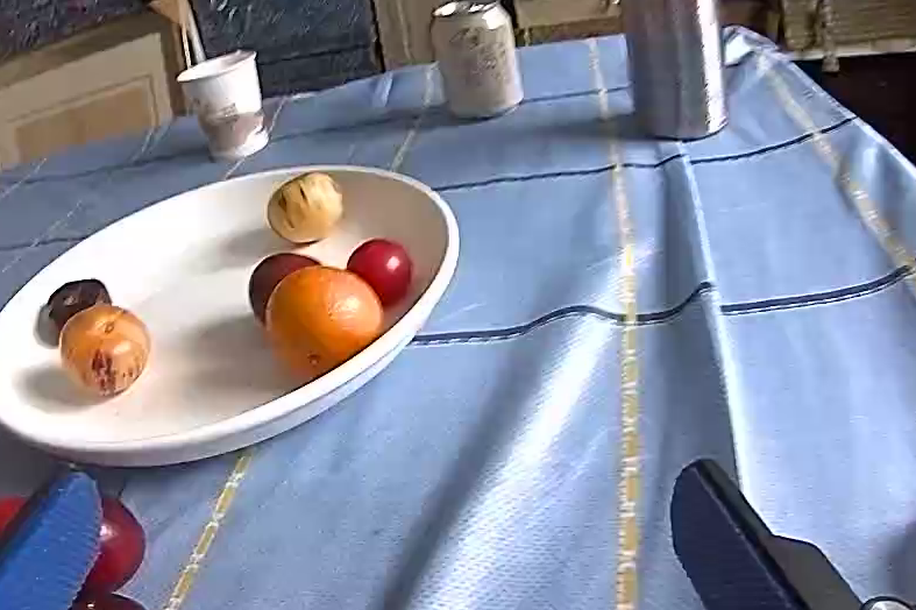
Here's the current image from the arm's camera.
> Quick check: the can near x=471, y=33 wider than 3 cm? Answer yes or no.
yes
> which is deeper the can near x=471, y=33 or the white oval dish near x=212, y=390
the can
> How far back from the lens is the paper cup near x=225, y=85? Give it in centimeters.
59.7 cm
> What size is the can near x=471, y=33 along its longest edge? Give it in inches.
3.7 in
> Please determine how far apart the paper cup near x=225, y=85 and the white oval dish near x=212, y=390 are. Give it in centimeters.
36.0 cm
